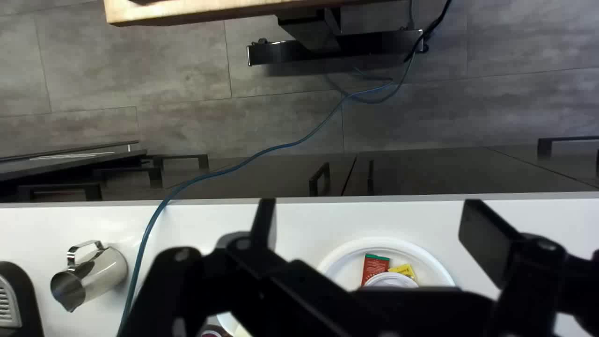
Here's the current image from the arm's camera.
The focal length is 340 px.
Which has the larger distance to the camera, the spot at (5, 278) or the spot at (214, 71)? -> the spot at (214, 71)
Which has the larger distance to the camera, the spot at (319, 79) or the spot at (330, 172)? -> the spot at (319, 79)
Which has the larger distance to the camera, the spot at (208, 208) or the spot at (249, 31)? -> the spot at (249, 31)
10 inches — is the spot at (384, 276) closer than that to the camera? Yes or no? -> no
How far does the spot at (5, 278) sit from the spot at (249, 31) (inches)? Roughly is fine. -> about 42 inches
Between the spot at (214, 71) and the spot at (384, 276), how far is it (inches)? Roughly is fine. -> about 46 inches
Please determine how far apart the spot at (208, 208) and the spot at (330, 172) are. Measure in inches. Roughly is fine. -> about 14 inches
